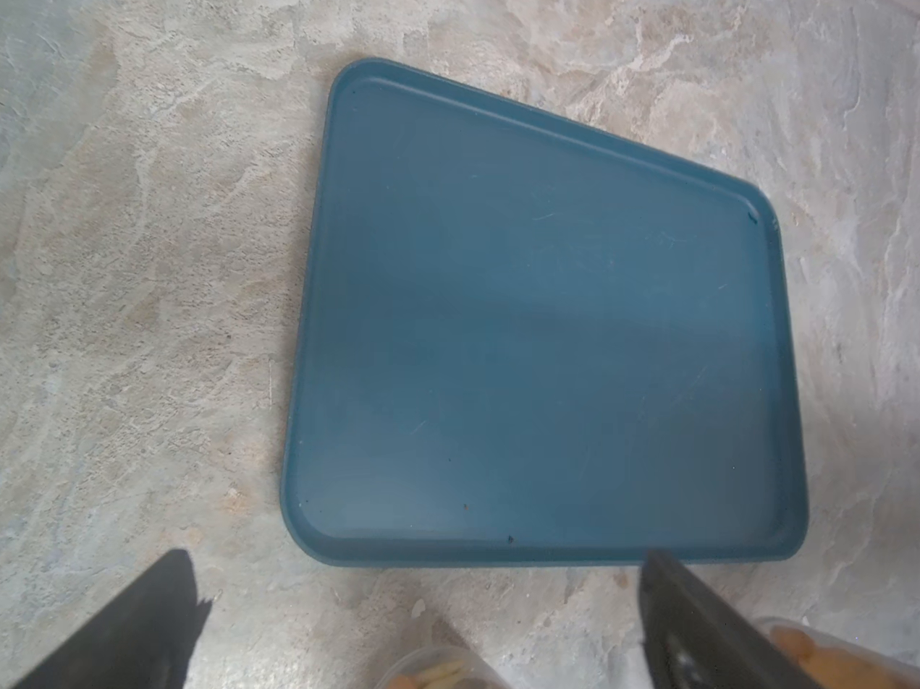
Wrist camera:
- How wide is the tray near column 534, row 321, so I know how far to open the claw (cm)? Number only.
= 26.8
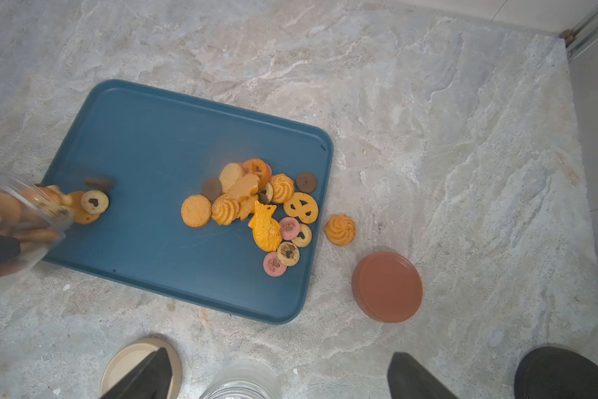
- How wide is the reddish-brown lid near column 387, row 287, so I know how far to open the claw (cm)? Number only.
= 8.8
